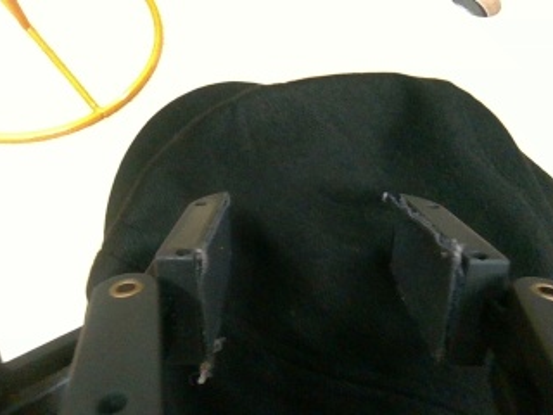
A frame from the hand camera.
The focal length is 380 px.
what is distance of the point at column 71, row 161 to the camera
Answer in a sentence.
I'd estimate 20.7 cm.
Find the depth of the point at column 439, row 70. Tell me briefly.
Roughly 28.0 cm.
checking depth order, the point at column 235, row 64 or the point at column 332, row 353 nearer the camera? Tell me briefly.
Looks like the point at column 332, row 353.
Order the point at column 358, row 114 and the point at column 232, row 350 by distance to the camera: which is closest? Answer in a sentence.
That would be the point at column 232, row 350.
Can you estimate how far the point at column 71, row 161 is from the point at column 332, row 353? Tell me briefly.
Looks like 18.0 cm.
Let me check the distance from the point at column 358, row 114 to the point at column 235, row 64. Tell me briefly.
Approximately 12.9 cm.
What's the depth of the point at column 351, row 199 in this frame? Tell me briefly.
12.8 cm.
